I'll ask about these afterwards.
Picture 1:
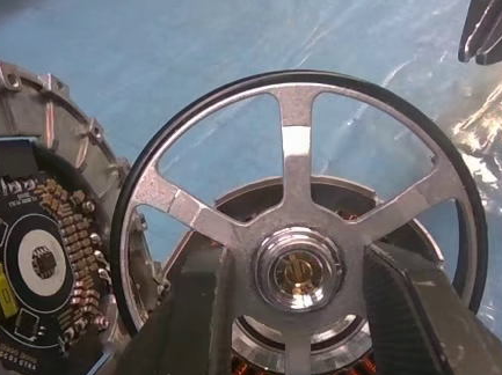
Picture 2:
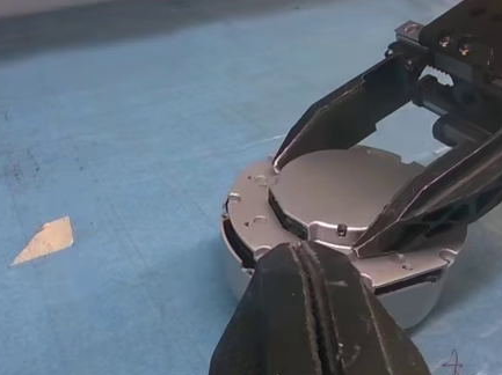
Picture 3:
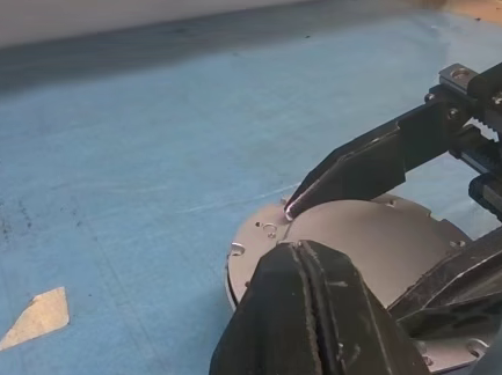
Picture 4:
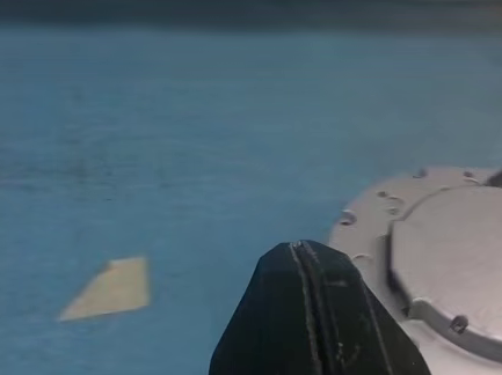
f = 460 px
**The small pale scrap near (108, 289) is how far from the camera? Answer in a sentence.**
Seen from the camera, the small pale scrap near (108, 289) lies at a depth of 0.161 m.

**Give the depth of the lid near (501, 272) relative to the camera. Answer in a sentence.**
The lid near (501, 272) has a depth from the camera of 0.106 m.

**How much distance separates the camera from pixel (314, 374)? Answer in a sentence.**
Relative to the camera, pixel (314, 374) sits at a depth of 0.059 m.

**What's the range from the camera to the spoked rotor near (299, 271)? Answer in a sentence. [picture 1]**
The distance from the camera to the spoked rotor near (299, 271) is 0.095 m.

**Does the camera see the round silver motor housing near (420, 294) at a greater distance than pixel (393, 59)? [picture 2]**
No.

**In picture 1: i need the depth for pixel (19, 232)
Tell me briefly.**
Looking through the camera, pixel (19, 232) is about 0.100 m away.

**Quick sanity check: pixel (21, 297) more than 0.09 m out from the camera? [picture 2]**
Yes.

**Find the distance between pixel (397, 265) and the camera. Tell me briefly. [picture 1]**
The image puts pixel (397, 265) at a depth of 0.079 m.

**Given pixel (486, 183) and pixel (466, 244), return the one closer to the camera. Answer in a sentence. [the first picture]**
Of pixel (466, 244) and pixel (486, 183), the one nearer the lens is pixel (466, 244).

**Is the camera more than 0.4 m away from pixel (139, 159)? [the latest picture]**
No.

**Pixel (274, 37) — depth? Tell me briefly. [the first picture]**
The range from the camera to pixel (274, 37) is 0.326 m.

